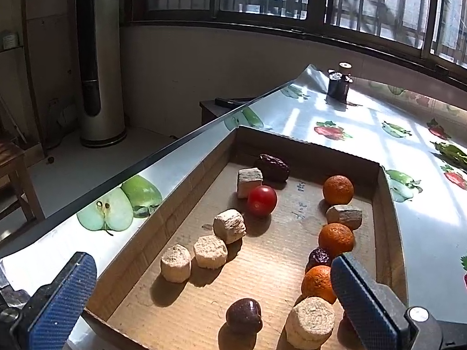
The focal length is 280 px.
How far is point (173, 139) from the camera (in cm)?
203.5
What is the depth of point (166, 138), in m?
2.048
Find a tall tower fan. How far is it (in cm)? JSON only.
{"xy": [96, 24], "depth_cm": 146.3}
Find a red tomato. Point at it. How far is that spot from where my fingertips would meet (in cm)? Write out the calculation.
Where the fingertips would meet: at (213, 244), depth ≈ 13.1 cm
Red tomato: at (261, 200), depth ≈ 26.0 cm
Ahead = object depth − fingertip depth = 26.0 − 13.1 = 12.9 cm
Right of the fingertips ≈ 4.5 cm
Down from the fingertips ≈ -0.8 cm
Distance = √(ahead² + right² + down²) = √(12.9² + 4.5² + (-0.8)²) = 13.7 cm
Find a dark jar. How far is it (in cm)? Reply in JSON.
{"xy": [339, 84], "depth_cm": 64.1}
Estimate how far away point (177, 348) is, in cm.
15.9
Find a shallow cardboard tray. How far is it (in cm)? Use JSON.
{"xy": [391, 229], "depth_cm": 22.7}
